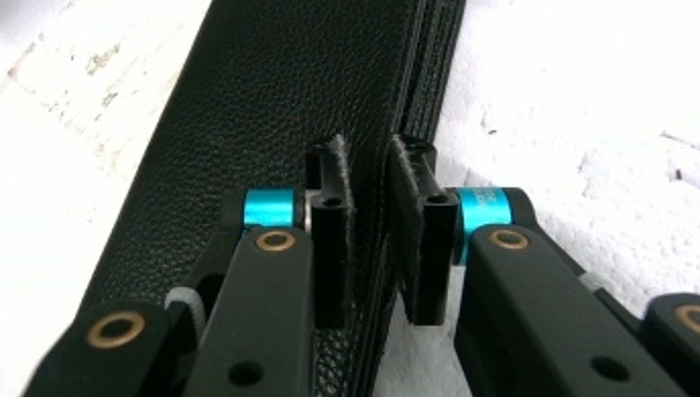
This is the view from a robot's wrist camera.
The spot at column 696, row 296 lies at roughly 64 mm from the camera.
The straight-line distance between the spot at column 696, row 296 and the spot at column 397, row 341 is 60 mm.
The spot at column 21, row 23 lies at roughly 262 mm from the camera.
